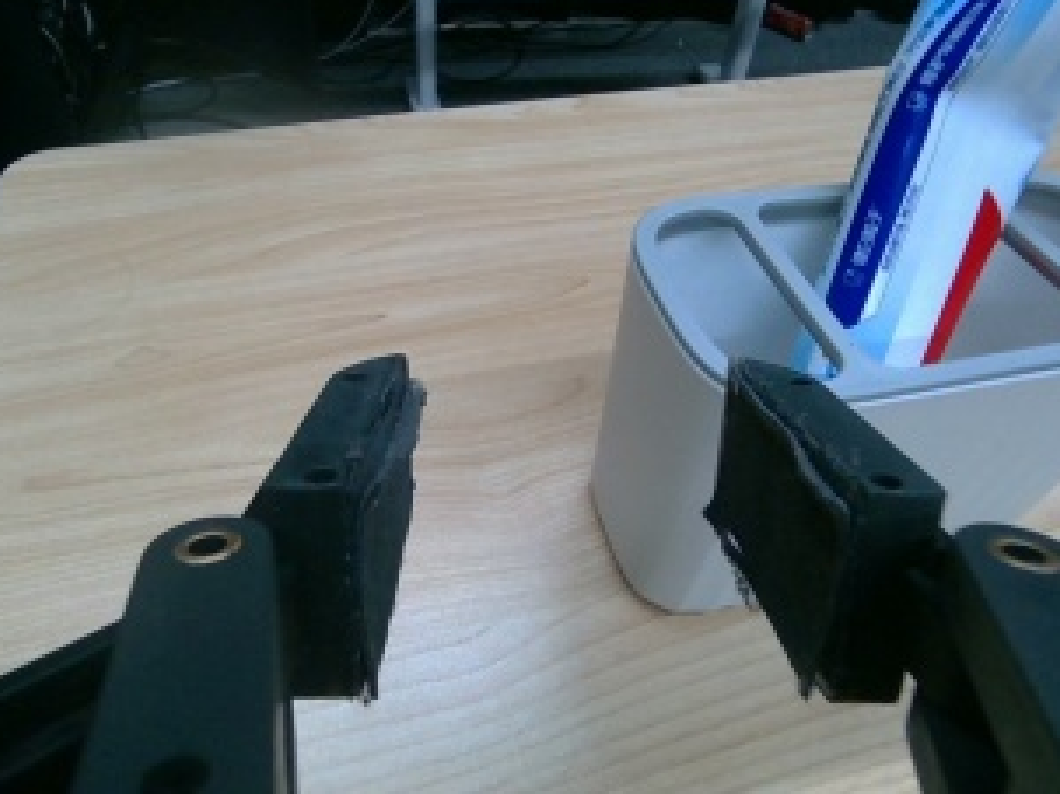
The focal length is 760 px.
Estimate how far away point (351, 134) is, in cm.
44.5
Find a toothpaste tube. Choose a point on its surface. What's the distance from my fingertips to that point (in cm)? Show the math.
Where the fingertips would meet: at (558, 425), depth ~ 11.4 cm
Toothpaste tube: at (1009, 15), depth ~ 18.5 cm
Forward = object depth - fingertip depth = 18.5 - 11.4 = 7.1 cm
Right of the fingertips ~ 11.7 cm
Down from the fingertips ~ -9.6 cm
Distance = sqrt(forward**2 + right**2 + down**2) = sqrt(7.1**2 + 11.7**2 + (-9.6)**2) = 16.7 cm
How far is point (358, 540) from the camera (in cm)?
7.4
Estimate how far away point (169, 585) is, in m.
0.062
